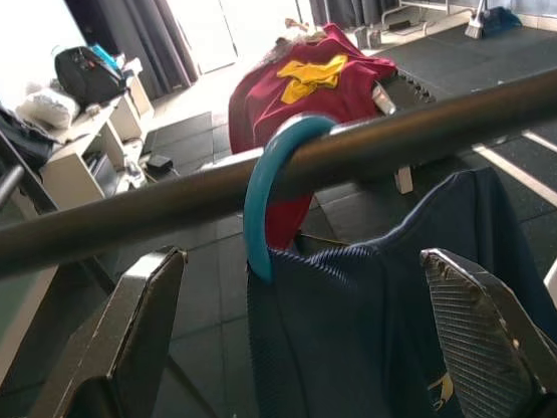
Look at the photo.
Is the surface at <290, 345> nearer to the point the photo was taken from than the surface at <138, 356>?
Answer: no
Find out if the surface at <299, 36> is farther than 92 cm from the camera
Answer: yes
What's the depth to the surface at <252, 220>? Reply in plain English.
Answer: It's roughly 12.3 cm from the lens.
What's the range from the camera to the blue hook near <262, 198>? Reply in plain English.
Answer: It's about 11.9 cm away.
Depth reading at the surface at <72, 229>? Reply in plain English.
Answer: Depth: 12.1 cm.
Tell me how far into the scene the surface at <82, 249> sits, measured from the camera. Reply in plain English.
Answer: Its depth is about 12.3 cm.
